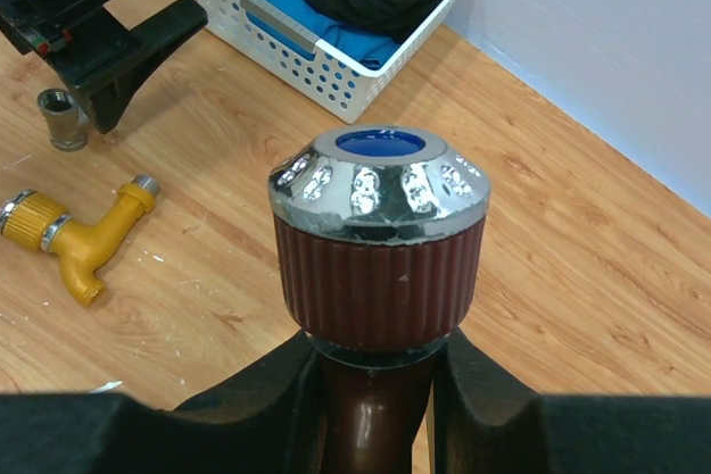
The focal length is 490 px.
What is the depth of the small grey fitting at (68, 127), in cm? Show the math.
Physical size ~ 4.8 cm
Endpoints: (55, 89), (76, 149)
Apparent size = sqrt((76 - 55)**2 + (149 - 89)**2) = 64 px
Depth = focal length * physical size / apparent size = 490 * 4.8 / 64 = 36.8 cm
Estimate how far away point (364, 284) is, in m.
0.08
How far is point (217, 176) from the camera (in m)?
0.44
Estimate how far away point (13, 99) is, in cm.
40.0
